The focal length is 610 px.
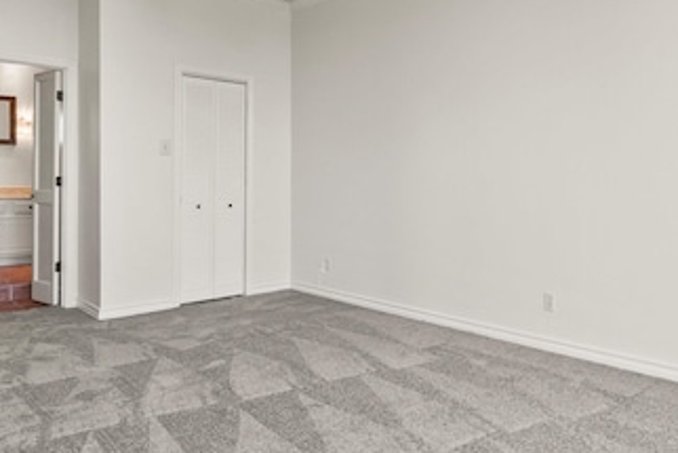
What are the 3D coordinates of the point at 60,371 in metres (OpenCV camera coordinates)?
(-1.58, 0.83, 3.94)

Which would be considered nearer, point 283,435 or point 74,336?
point 283,435

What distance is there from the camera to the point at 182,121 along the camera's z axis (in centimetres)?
578

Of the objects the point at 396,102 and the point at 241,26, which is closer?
the point at 396,102

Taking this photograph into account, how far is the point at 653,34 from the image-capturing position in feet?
10.5

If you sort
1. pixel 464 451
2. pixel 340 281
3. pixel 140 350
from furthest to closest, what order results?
pixel 340 281 → pixel 140 350 → pixel 464 451

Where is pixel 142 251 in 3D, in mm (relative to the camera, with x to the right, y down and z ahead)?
(-1613, 192, 5549)

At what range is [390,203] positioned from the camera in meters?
5.18

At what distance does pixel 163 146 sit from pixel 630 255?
401cm

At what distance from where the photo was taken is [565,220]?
3787mm

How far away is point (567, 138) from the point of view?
12.2 feet

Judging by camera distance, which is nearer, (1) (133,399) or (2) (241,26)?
(1) (133,399)

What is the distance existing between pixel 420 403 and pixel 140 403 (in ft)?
4.62

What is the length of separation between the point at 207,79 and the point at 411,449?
14.2ft

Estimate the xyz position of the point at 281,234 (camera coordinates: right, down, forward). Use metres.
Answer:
(-0.54, 0.07, 6.42)

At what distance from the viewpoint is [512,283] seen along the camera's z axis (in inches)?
165

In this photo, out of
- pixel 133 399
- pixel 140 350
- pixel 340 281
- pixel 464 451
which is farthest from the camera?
pixel 340 281

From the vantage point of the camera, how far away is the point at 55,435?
118 inches

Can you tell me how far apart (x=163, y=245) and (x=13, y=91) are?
446cm

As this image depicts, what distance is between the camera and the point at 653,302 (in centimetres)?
333

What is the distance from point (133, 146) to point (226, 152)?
91cm

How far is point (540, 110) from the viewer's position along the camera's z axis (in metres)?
3.88

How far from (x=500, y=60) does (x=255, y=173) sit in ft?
9.57
